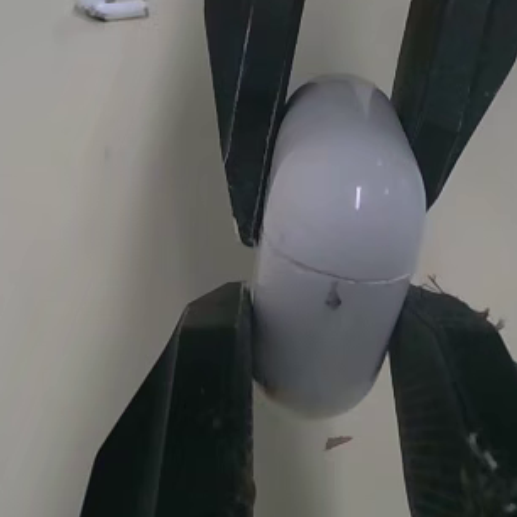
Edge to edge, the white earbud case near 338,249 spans 1.9 cm.
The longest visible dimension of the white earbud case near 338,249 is 5.1 cm.
